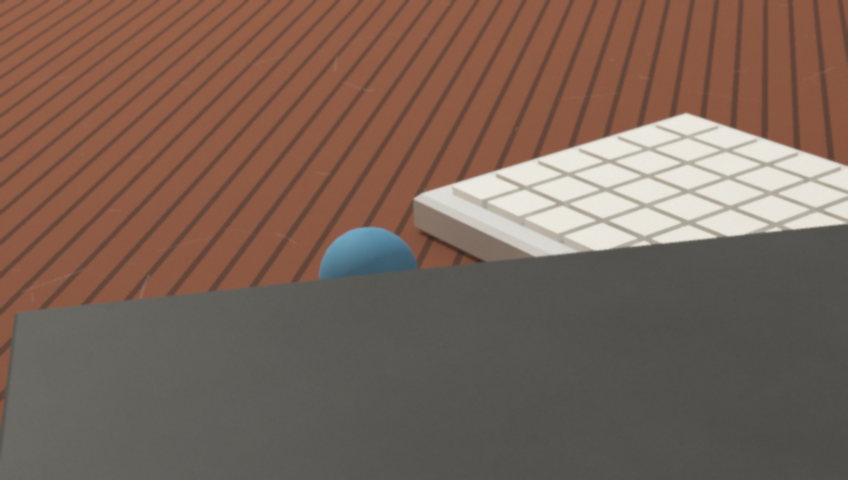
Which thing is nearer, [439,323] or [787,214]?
[439,323]

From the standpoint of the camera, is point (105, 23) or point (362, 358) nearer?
point (362, 358)

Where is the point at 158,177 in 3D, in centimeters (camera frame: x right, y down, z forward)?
(-10.1, -2.4, 59.8)

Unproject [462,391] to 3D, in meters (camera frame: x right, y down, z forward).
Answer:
(0.006, 0.025, 0.257)

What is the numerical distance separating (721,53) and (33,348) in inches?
19.70

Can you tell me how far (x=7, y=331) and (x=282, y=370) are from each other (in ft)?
0.78

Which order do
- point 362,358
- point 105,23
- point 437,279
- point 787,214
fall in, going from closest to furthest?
point 362,358 → point 437,279 → point 787,214 → point 105,23

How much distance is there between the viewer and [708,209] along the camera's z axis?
1.660 feet

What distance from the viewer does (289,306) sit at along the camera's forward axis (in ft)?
0.95

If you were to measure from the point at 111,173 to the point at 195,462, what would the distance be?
37.8 centimetres

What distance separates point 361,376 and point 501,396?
0.02m

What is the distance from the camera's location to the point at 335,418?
0.25 metres

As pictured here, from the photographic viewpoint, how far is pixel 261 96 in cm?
68.6

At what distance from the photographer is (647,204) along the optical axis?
51.3 centimetres

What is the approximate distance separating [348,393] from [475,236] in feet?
0.84

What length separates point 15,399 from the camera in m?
0.26

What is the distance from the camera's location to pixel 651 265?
0.986ft

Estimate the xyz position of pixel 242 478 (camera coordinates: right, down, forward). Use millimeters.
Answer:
(-27, 35, 235)

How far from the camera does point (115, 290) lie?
19.87 inches

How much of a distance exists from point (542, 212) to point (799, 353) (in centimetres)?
25.0

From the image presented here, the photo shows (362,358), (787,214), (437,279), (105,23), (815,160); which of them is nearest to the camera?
(362,358)

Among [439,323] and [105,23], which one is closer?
[439,323]

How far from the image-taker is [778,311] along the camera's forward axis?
0.28 meters
